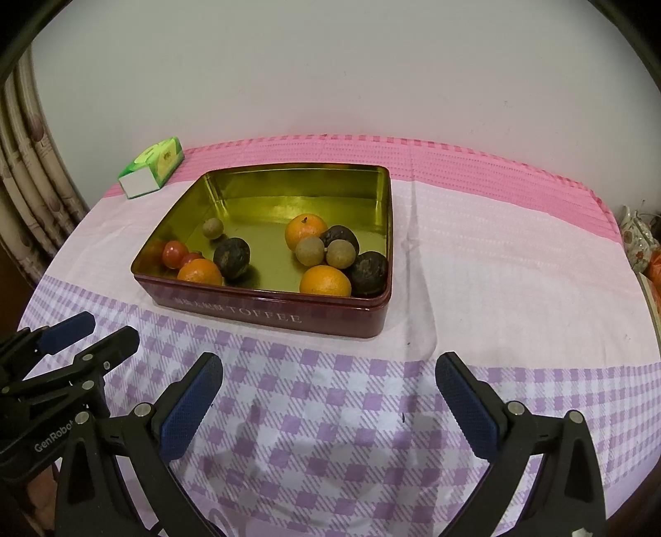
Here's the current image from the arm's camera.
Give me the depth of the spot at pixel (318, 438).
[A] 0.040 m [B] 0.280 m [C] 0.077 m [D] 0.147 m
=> D
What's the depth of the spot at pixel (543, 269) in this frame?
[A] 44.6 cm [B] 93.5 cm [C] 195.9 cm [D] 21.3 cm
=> D
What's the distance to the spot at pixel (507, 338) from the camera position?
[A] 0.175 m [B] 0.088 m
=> A
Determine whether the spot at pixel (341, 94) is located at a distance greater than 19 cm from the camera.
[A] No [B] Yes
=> B
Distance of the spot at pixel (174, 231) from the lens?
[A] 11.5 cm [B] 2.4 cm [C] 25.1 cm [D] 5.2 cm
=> C
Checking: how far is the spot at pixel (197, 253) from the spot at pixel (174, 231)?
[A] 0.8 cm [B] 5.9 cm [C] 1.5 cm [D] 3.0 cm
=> B
